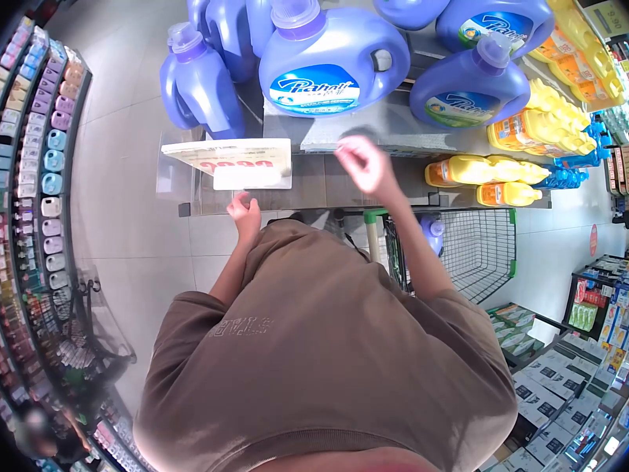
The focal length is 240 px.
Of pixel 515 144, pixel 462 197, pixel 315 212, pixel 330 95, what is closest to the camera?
pixel 330 95

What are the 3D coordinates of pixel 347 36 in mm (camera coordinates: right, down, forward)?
(37, -236, 214)

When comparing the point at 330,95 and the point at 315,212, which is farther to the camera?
the point at 315,212

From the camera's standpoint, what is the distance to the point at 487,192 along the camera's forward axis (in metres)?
0.632

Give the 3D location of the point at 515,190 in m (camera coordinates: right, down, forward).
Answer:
(0.597, -0.133, 0.528)

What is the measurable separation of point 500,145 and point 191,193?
33.24 inches

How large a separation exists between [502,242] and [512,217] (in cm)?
15.5

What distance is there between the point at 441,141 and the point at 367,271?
352 mm

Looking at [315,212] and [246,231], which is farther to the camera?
[315,212]

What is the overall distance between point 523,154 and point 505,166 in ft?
0.546

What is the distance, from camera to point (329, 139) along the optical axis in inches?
17.96

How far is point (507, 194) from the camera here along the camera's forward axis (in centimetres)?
54.3

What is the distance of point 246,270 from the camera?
0.498 meters

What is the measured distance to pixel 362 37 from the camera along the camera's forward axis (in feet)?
0.702

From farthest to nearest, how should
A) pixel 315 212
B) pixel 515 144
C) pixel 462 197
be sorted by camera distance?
pixel 315 212 → pixel 462 197 → pixel 515 144

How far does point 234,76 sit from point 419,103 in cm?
40.0

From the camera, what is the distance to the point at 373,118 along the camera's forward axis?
45.7 centimetres

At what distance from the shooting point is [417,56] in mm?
332

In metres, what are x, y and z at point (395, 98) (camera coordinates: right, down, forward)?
(0.177, -0.306, 0.455)

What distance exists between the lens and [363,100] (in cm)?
37.7

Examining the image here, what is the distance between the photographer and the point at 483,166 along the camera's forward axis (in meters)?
0.474

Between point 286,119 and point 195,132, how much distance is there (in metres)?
0.342
